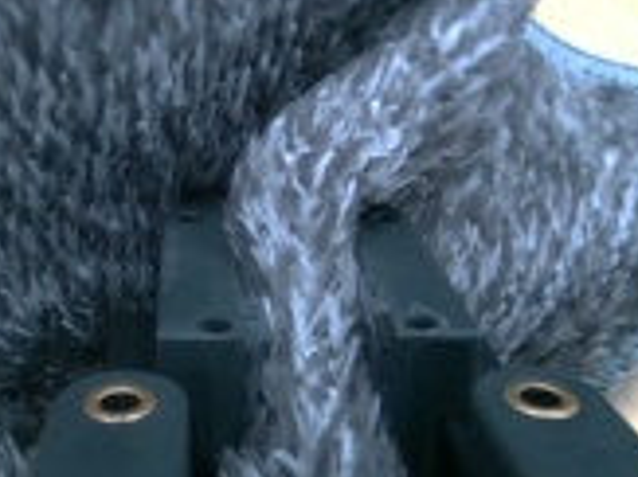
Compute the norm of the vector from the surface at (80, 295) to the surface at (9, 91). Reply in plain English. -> Approximately 0.023m.
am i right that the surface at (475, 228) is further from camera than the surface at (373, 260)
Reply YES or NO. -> YES
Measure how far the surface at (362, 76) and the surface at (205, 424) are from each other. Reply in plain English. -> That's roughly 0.039m.
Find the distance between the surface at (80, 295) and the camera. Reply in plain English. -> It's about 0.089m away.
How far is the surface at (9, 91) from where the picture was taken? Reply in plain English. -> The depth is 0.078m.
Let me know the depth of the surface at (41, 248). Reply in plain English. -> The camera is 0.085m from the surface at (41, 248).
